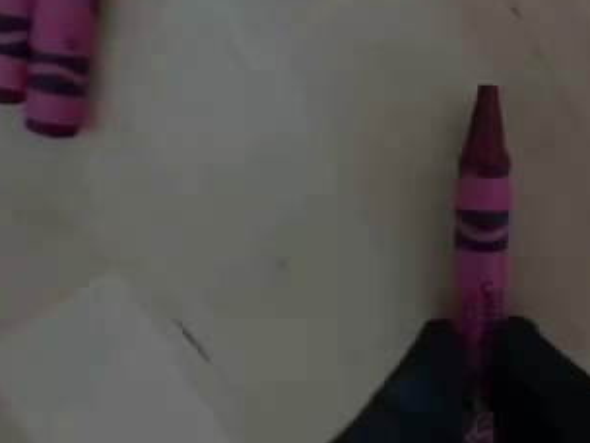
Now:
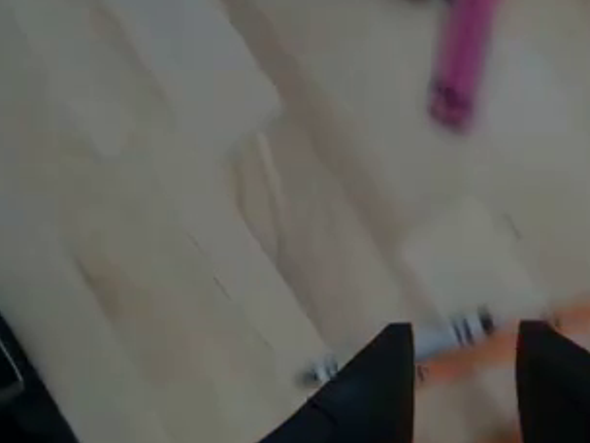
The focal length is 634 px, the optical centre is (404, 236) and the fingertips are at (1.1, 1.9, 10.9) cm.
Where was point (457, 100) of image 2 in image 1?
[46, 57]
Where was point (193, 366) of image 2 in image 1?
out of view
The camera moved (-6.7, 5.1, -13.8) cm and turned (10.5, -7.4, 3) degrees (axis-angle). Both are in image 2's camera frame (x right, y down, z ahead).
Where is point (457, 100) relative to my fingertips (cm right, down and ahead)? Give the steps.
In image 1: (46, 57)
Lens distortion: small
Without the rotation = (46, 57) rotated by (-10.5, 7.4, -3) degrees = (151, 200)
Parallax in x = 151 - 457 = -306 px
Pixels from centre = 151 - 404 = -253 px
Depth = (focal length × move right - pixels from centre × move ahead) / parallax = (634 × (-6.7) - (-253) × (-13.8)) / (-306) = (-4247.8 - 3491.4) / (-306) = -7739.2 / (-306) = 25.3 cm
Right of the camera = (x - centre x) × depth / focal length = (457 - 404) × 25.3 / 634 = 2.1 cm
Down from the camera = (y - centre y) × depth / focal length = (100 - 236) × 25.3 / 634 = -5.4 cm
From the fingertips = (right, down, depth) - fingertips = (2.1, -5.4, 25.3) - (1.1, 1.9, 10.9) = (1.0, -7.3, 14.4) cm
If I closed now, would that point be between the fingertips? no
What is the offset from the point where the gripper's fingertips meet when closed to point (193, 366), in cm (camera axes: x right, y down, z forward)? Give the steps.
In image 1: out of view, so can't triangulate
Depth ≈ 30.0 cm
Right of the camera = (x - centre x) × depth / focal length = (193 - 404) × 30.0 / 634 = -10.0 cm
Down from the camera = (y - centre y) × depth / focal length = (366 - 236) × 30.0 / 634 = 6.2 cm
From the fingertips = (right, down, depth) - fingertips = (-10.0, 6.2, 30.0) - (1.1, 1.9, 10.9) = (-11.1, 4.3, 19.1) cm
If I closed now, would that point be between the fingertips? no
